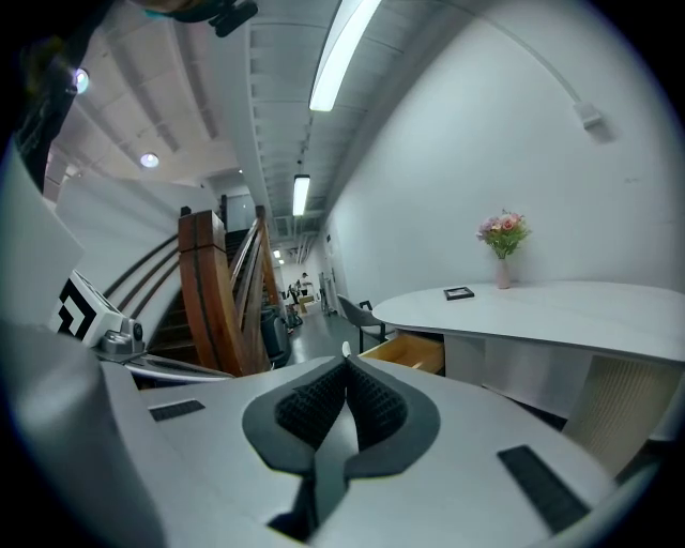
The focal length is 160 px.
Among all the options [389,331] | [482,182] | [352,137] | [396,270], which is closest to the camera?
[482,182]

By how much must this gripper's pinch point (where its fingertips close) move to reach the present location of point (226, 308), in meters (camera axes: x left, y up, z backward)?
(0.485, -0.086, -0.463)

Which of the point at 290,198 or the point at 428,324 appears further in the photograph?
the point at 290,198

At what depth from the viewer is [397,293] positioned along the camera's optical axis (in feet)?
5.189

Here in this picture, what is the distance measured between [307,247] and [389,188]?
3.897 metres

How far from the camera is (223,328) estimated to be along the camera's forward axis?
0.532 m

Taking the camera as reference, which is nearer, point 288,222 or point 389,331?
point 389,331

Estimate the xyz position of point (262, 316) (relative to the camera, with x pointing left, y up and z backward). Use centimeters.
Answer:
(105.9, -52.5, -188.5)

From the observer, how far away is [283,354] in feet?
6.356

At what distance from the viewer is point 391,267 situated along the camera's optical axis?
5.266 ft

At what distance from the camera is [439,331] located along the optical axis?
419 millimetres

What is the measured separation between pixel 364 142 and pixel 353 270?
1.766 meters

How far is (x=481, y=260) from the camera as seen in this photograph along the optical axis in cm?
74.5

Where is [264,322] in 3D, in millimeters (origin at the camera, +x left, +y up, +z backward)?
(1017, -597, -1853)

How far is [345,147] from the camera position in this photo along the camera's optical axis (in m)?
1.933

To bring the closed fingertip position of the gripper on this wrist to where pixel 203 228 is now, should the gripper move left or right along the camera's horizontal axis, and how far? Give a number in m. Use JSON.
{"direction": "left", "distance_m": 0.572}

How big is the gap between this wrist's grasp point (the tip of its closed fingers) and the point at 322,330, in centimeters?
326.5

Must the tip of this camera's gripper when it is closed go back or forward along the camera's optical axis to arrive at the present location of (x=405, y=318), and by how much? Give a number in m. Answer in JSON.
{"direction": "forward", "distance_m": 0.460}

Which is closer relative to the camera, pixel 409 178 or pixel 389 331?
pixel 409 178

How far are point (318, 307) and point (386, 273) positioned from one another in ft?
11.605

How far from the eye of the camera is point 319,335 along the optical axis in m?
2.913

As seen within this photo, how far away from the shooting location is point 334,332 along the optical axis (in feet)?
9.580

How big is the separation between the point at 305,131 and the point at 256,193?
1.258m

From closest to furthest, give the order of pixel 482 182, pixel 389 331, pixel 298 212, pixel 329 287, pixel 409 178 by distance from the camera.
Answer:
1. pixel 482 182
2. pixel 409 178
3. pixel 389 331
4. pixel 298 212
5. pixel 329 287

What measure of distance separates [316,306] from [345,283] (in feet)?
6.811

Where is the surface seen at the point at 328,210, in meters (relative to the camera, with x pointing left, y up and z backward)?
(0.396, 1.373, -3.303)

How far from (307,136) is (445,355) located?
2.422m
